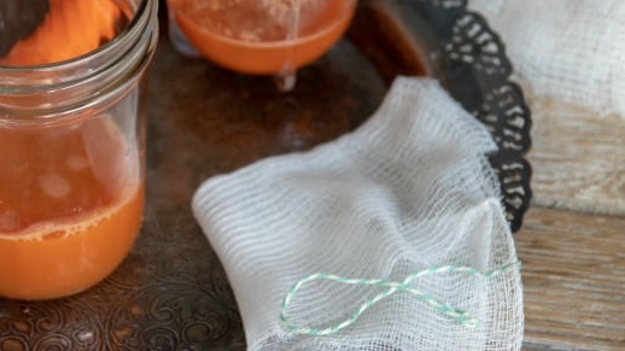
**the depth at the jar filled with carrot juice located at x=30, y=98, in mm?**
657

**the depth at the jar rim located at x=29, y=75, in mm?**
650

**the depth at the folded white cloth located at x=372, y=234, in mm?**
714

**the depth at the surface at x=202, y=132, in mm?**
783

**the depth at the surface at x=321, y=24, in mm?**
783

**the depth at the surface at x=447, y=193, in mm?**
728

